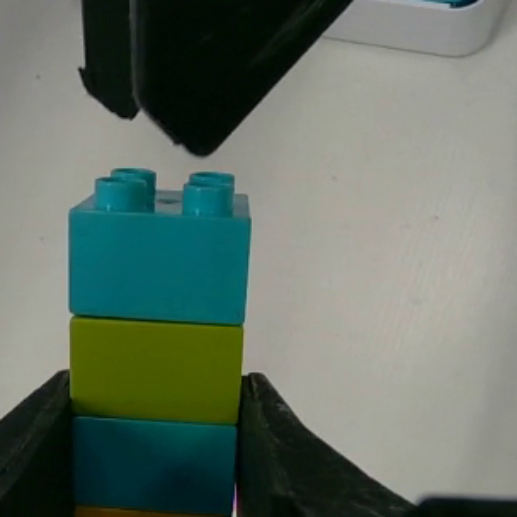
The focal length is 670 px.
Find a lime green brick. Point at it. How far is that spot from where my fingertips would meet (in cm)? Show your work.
Where the fingertips would meet: pixel (152, 388), depth ≈ 14.9 cm
Lime green brick: pixel (174, 371), depth ≈ 11.9 cm
Ahead = object depth − fingertip depth = 11.9 − 14.9 = -3.0 cm
Right of the fingertips ≈ 0.5 cm
Down from the fingertips ≈ -0.6 cm
Straight-line distance = √(ahead² + right² + down²) = √((-3.0)² + 0.5² + (-0.6)²) = 3.1 cm
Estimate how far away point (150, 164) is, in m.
0.474
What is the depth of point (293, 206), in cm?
42.2
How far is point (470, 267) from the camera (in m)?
0.369
